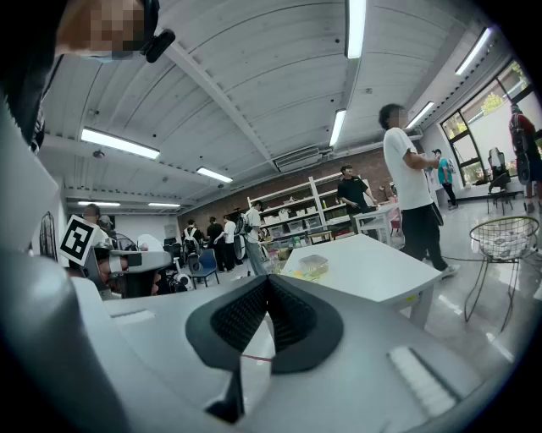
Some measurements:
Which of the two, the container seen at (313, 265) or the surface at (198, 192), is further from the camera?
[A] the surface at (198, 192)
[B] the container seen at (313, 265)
A
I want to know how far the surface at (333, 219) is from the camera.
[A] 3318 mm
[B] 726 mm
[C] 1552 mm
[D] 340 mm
A
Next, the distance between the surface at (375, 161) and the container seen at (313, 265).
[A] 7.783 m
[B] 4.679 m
B
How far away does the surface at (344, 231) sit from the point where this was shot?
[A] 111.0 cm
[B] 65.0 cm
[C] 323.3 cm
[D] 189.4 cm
C
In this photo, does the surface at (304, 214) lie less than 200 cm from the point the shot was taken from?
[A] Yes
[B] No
B
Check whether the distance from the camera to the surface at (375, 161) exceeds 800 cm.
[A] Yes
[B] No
B
